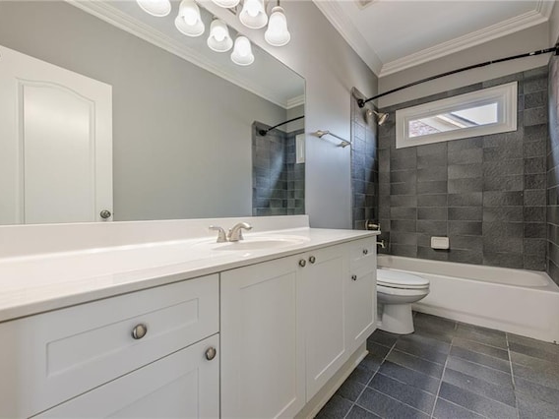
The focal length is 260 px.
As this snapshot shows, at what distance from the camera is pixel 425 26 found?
2.32 metres

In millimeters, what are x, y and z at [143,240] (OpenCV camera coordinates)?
(-561, 127, 1050)

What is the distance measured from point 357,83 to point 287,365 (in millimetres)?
2636

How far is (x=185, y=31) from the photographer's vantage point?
1.22 metres

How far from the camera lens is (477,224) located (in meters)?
2.48

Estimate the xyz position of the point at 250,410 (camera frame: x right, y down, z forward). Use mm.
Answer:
(-92, 637, 808)

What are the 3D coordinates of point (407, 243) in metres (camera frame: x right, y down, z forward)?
(1.44, 0.38, 2.87)

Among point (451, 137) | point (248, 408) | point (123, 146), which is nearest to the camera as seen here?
point (248, 408)

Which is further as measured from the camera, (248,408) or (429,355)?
(429,355)

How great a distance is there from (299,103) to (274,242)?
109 cm

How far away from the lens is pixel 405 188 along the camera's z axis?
2.89 m

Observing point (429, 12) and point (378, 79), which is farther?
point (378, 79)

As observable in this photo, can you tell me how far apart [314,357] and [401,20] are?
2725 mm

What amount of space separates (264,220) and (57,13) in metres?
1.23

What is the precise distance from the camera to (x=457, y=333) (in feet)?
6.30

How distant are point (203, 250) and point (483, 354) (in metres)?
1.91

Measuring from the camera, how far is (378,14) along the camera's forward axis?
218 cm

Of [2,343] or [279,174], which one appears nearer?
[2,343]

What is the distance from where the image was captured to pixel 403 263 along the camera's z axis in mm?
2823

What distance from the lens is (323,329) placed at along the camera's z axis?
45.0 inches

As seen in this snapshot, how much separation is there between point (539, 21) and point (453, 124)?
0.96m

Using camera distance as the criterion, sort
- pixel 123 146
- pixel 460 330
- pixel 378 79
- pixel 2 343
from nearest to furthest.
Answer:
pixel 2 343
pixel 123 146
pixel 460 330
pixel 378 79

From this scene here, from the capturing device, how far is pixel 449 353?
5.46ft
